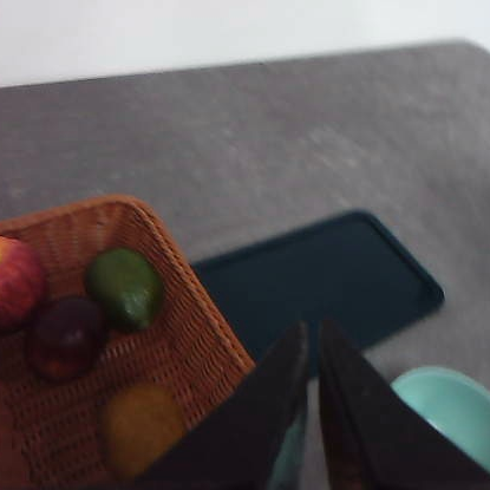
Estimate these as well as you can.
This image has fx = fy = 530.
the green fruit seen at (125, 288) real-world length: 0.075 m
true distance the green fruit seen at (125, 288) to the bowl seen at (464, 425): 0.316 m
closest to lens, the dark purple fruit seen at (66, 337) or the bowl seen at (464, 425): The dark purple fruit
